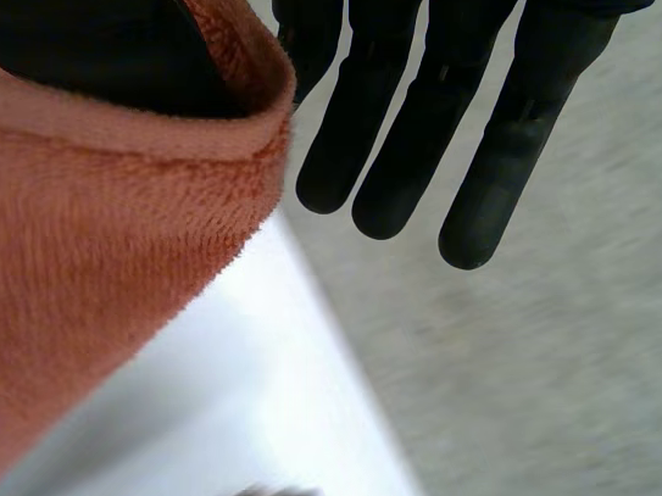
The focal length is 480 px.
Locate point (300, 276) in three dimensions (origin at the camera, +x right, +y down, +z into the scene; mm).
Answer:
(-41, 37, 641)

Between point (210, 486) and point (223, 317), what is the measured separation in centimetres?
16.3

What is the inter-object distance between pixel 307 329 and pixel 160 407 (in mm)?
269

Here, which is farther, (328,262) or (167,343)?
(328,262)

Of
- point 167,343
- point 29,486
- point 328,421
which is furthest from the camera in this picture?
point 328,421

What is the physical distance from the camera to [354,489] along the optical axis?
521mm

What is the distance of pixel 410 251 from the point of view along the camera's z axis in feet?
1.90

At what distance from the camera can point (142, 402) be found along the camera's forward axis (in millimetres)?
344

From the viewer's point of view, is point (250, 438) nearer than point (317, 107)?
Yes

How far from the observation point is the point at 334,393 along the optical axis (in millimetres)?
583

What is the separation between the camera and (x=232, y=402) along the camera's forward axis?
42.3 centimetres

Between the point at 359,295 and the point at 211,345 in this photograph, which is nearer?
the point at 211,345

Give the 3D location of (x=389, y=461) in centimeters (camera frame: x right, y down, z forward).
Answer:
(7.5, 27.5, 61.6)

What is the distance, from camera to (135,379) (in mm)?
349

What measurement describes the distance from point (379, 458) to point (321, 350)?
6.05 inches

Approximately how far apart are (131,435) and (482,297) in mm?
400

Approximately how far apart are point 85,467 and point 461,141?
468mm

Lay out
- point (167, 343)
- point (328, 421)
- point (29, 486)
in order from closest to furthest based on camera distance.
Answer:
1. point (29, 486)
2. point (167, 343)
3. point (328, 421)

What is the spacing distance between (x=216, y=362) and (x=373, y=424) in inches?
11.00

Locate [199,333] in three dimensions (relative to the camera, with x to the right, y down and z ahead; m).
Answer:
(-0.120, 0.078, 0.433)

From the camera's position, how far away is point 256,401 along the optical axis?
0.45 meters

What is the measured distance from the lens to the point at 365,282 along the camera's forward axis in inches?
23.87

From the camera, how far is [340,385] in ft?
1.98
